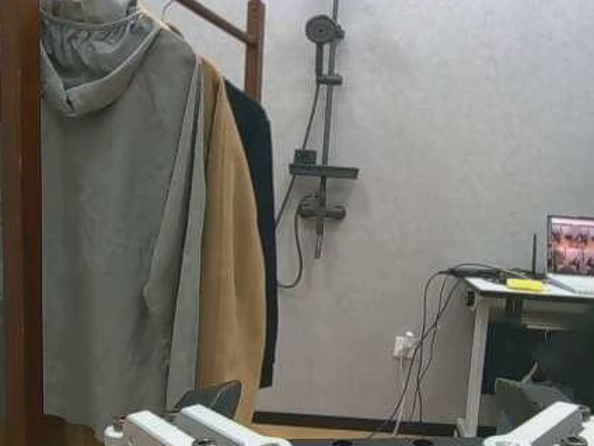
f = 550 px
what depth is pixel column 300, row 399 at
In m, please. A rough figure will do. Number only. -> 2.40
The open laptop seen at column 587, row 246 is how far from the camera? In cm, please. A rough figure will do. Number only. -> 207
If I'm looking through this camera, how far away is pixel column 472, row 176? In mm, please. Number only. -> 2295
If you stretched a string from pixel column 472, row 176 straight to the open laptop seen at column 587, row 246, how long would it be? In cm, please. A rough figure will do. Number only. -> 54
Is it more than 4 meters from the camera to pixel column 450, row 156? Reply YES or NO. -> NO.
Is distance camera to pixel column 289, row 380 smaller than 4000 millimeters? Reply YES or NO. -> YES.
